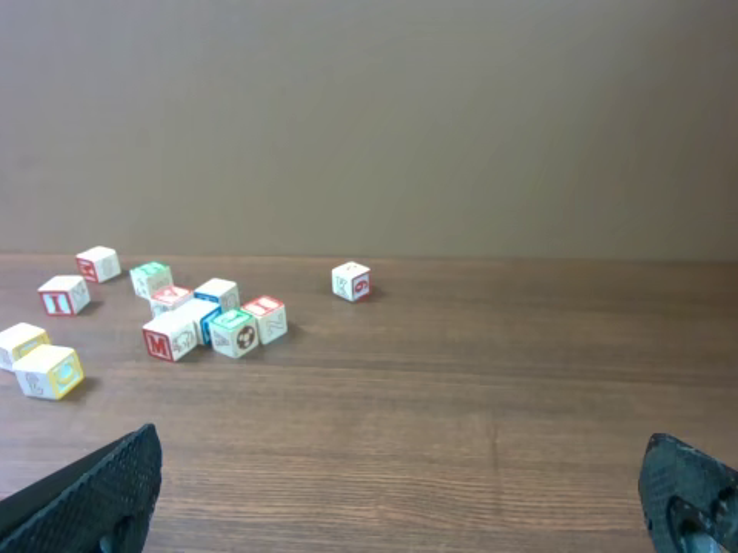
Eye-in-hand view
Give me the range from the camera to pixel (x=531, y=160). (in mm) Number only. 577
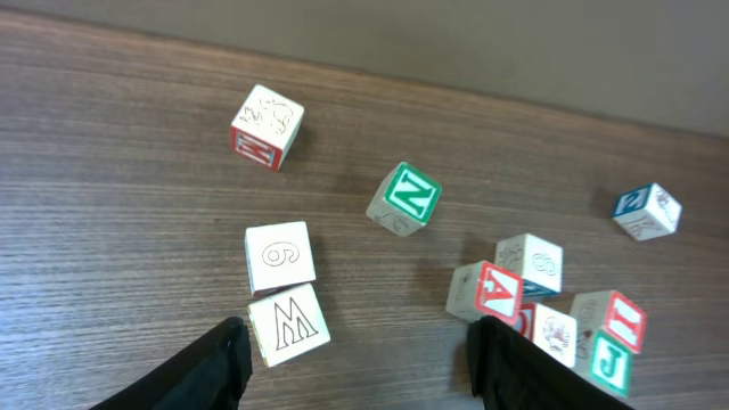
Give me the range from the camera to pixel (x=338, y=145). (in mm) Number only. 248
